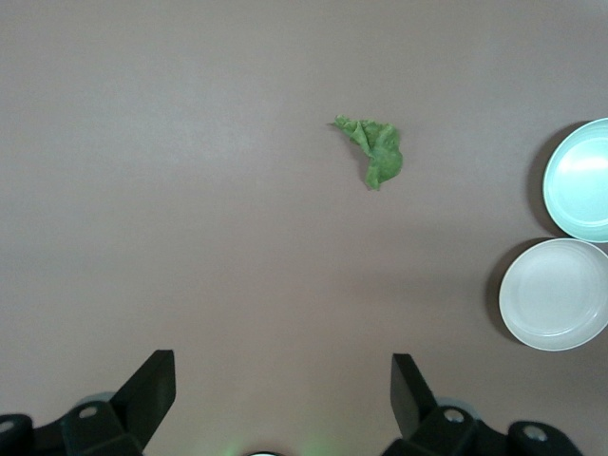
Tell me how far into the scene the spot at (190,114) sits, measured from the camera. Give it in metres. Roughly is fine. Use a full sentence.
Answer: The spot at (190,114) has a depth from the camera of 0.60 m.
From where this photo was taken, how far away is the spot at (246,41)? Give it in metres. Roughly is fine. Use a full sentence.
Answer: The spot at (246,41) has a depth from the camera of 0.58 m.
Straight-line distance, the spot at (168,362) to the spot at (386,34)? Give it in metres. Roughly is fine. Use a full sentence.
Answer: A string stretched from the spot at (168,362) to the spot at (386,34) would measure 0.59 m.
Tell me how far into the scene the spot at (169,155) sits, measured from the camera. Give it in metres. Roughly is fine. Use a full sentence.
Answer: From the viewpoint of this photo, the spot at (169,155) is 0.61 m away.
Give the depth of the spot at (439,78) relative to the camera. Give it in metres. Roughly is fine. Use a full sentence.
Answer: The camera sees the spot at (439,78) at a depth of 0.58 m.
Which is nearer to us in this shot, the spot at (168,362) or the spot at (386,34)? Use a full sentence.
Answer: Comparing the spot at (168,362) and the spot at (386,34), the smaller distance from the camera belongs to the spot at (168,362).
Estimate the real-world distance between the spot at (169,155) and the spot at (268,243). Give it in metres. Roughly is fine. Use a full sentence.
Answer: From the spot at (169,155) to the spot at (268,243) it is 0.22 m.
